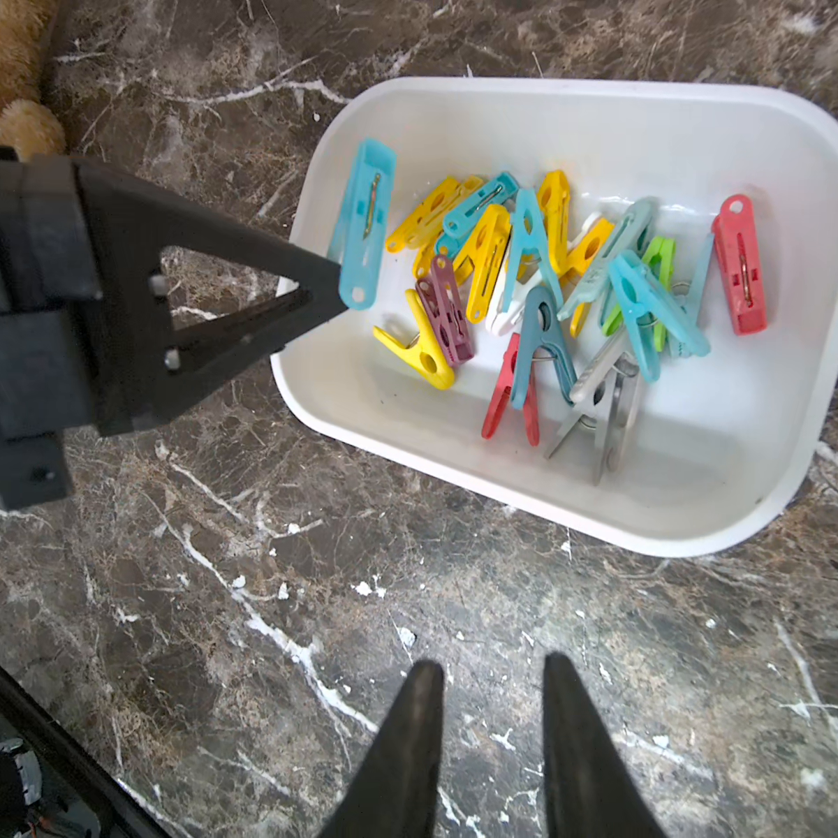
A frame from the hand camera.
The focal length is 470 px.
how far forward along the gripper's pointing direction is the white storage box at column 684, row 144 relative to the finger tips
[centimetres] Around 16.4 cm
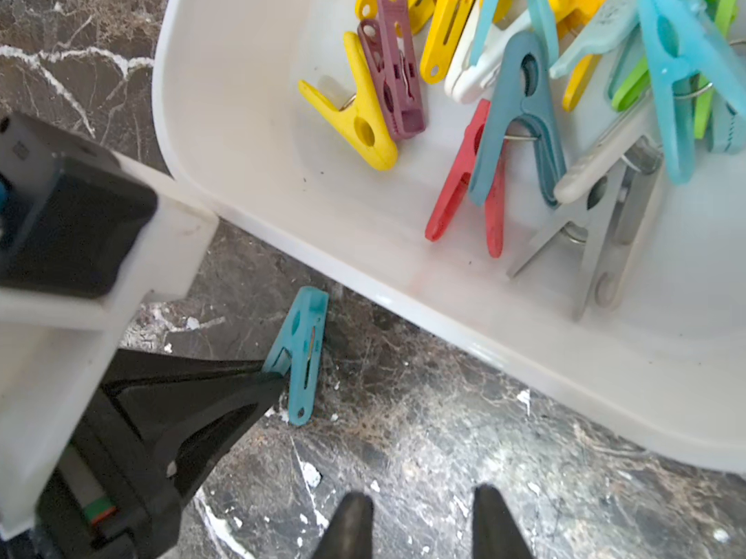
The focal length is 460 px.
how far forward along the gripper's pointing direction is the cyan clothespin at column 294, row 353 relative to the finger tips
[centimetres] Around 10.4 cm
